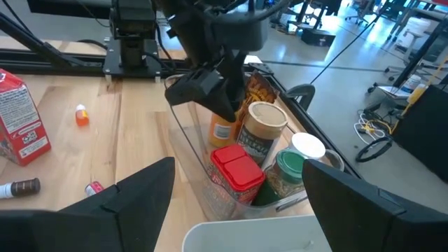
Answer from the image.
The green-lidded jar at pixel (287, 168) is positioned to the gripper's right.
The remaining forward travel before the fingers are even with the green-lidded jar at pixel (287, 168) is 12.6cm.
